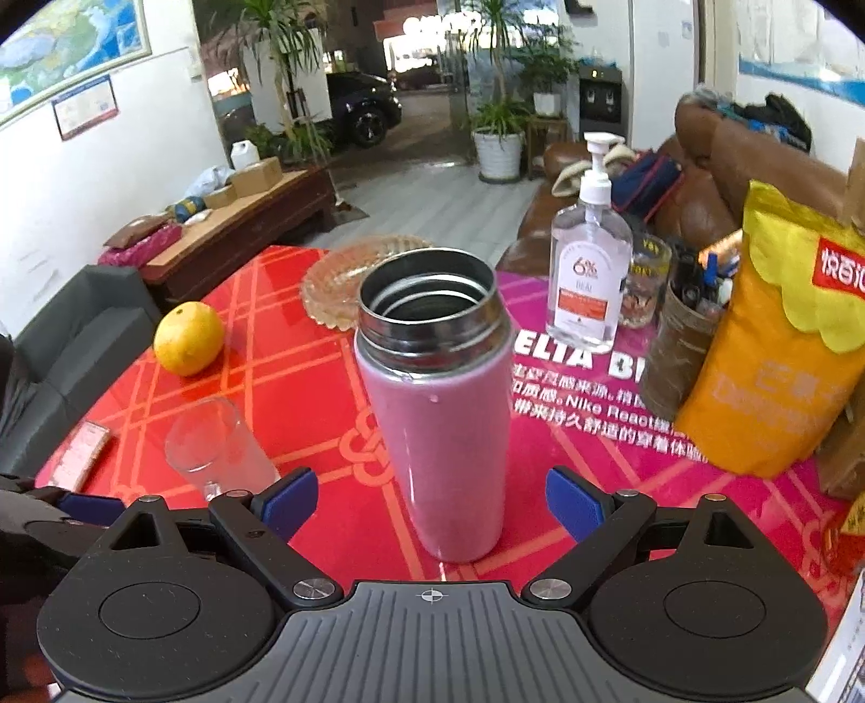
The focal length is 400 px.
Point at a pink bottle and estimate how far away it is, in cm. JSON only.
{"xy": [433, 352], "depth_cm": 13.3}
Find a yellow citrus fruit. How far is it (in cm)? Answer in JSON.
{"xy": [190, 335], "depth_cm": 41.3}
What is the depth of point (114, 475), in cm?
35.0
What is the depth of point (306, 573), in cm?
6.2
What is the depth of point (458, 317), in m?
0.13
